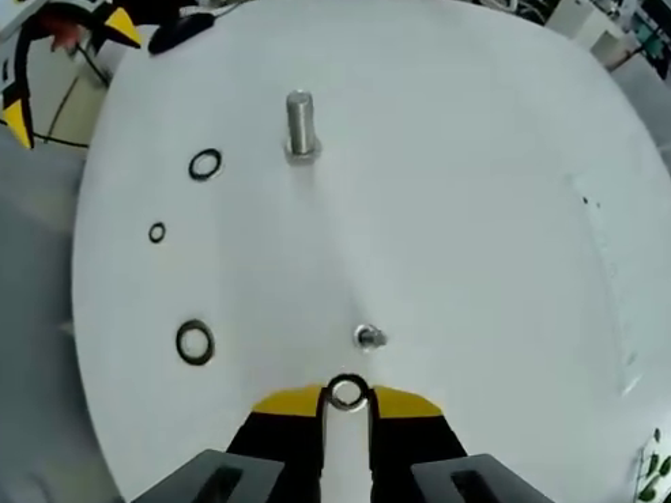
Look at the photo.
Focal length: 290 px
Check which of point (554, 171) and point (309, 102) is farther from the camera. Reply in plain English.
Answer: Point (554, 171) is more distant.
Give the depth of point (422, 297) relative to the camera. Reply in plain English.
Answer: 213 mm or so.
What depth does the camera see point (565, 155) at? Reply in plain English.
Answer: About 276 mm from the camera.
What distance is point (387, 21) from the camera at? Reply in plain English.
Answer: Close to 330 mm.
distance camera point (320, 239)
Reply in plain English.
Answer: Estimated at 222 mm.
